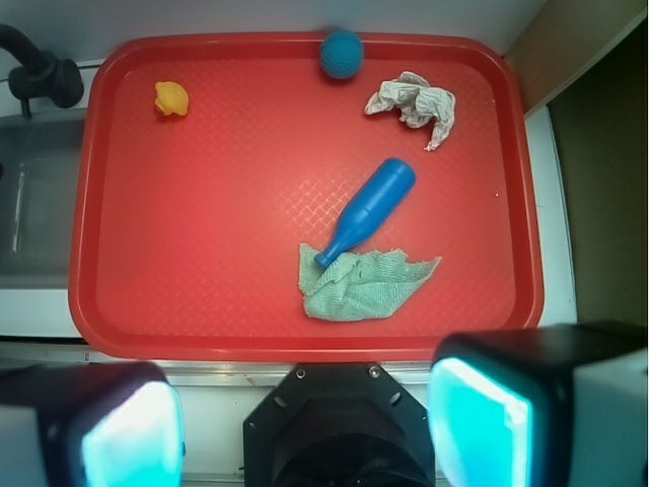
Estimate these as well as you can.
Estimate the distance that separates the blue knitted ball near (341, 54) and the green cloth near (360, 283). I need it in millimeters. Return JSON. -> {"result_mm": 222}
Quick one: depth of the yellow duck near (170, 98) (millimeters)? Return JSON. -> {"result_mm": 312}
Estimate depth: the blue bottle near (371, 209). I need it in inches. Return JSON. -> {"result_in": 11.6}
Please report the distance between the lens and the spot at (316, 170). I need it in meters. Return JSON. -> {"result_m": 0.328}
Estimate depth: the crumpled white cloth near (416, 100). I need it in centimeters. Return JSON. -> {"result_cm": 30.7}
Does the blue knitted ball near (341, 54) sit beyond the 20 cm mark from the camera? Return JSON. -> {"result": true}
